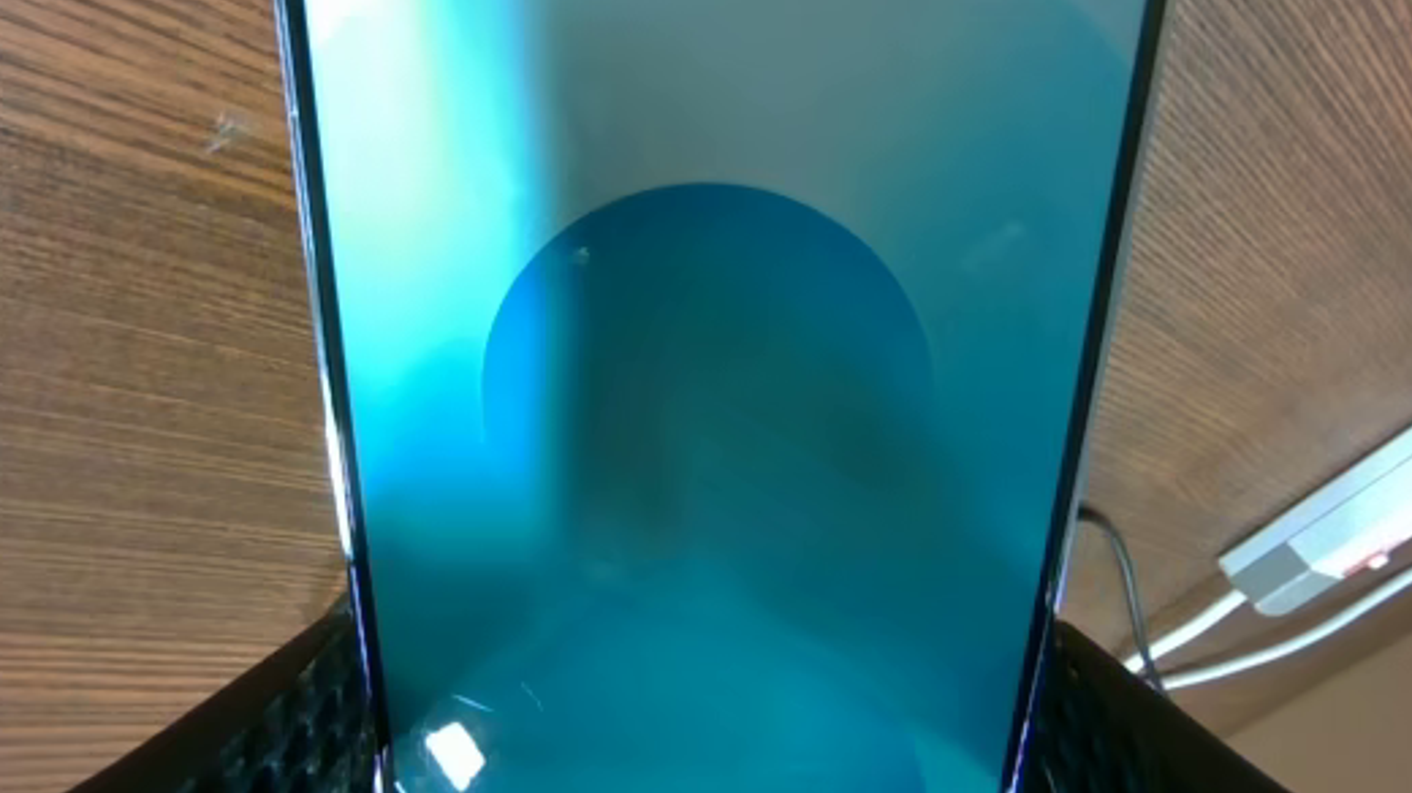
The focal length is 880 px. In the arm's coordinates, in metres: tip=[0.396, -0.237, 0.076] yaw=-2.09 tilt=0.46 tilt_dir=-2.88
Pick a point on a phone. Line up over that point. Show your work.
Phone: pixel (718, 109)
Spot straight below the gripper: (691, 667)
Error right in the picture ≈ 0.007 m
Error up in the picture ≈ 0.056 m
Picture right, in the arm's axes = (cos(yaw), sin(yaw)) = (cos(-2.09), sin(-2.09)) = (-0.496, -0.868)
Picture up, in the arm's axes = (-sin(yaw), cos(yaw)) = (0.868, -0.496)
Move = error right × picture right + error up × picture up = 0.007 × (-0.496, -0.868) + 0.056 × (0.868, -0.496) = (0.045, -0.034) m
Target = tip + move = (0.396, -0.237) + (0.045, -0.034) = (0.441, -0.271) m
Distance to move = √(0.045² + (-0.034)²) = 0.056 m
Lined up before the move (within 0.02 m)? 0.056 ≥ 0.02, so no
